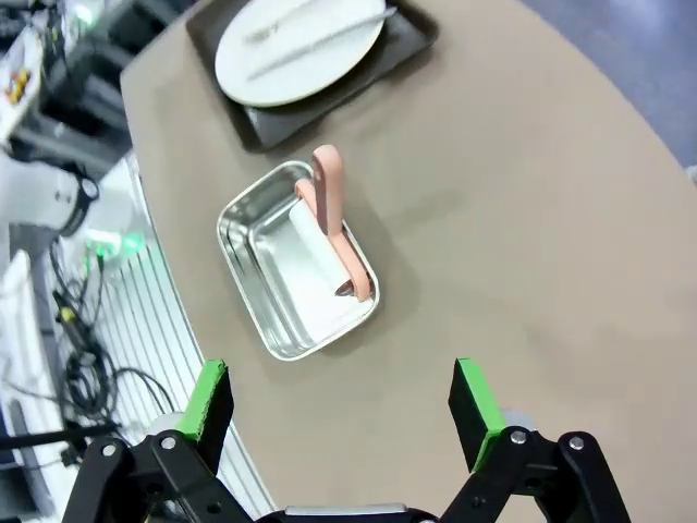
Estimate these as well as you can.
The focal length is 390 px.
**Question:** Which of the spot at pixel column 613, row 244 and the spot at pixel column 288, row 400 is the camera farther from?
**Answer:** the spot at pixel column 288, row 400

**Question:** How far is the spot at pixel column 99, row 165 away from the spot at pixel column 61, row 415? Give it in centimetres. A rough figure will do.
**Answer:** 162 cm

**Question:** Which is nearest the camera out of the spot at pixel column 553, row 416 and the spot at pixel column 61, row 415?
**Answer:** the spot at pixel column 553, row 416

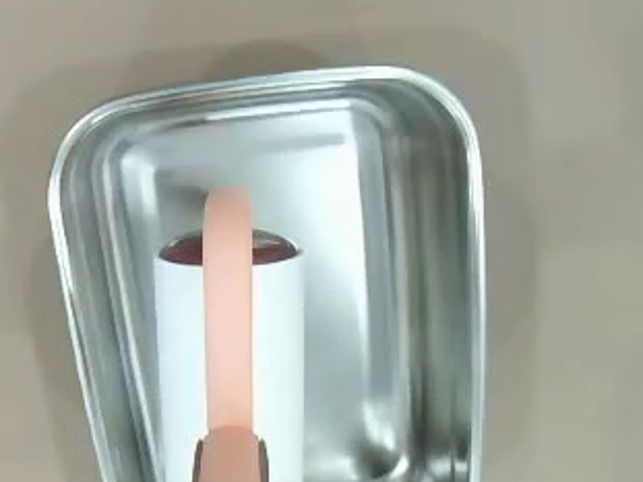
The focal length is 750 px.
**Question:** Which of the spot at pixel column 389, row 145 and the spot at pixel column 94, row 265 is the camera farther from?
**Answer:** the spot at pixel column 389, row 145

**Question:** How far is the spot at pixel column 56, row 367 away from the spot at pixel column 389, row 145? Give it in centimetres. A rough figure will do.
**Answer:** 15 cm

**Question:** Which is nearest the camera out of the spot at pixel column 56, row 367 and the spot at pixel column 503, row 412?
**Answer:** the spot at pixel column 56, row 367

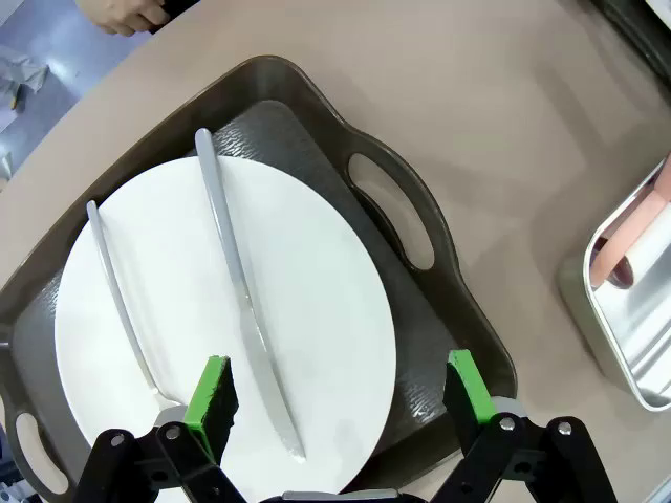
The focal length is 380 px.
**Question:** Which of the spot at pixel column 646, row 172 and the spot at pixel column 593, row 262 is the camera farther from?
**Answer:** the spot at pixel column 646, row 172

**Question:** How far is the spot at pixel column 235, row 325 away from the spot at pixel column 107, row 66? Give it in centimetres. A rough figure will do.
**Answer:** 165 cm

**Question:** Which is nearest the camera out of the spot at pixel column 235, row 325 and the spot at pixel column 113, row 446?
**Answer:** the spot at pixel column 113, row 446

